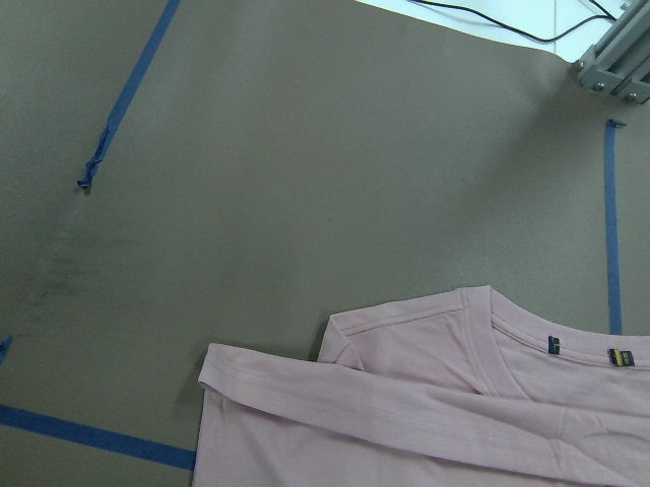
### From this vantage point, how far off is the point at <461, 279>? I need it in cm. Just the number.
34.3

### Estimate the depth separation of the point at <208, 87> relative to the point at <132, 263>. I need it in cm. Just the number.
6.3

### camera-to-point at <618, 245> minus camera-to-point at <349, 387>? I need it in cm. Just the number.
7.8

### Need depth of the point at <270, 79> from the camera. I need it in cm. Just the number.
38.6

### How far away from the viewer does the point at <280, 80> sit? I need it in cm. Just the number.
38.7

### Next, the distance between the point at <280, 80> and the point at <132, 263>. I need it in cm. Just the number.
18.9

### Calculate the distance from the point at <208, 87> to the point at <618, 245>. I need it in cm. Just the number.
34.9

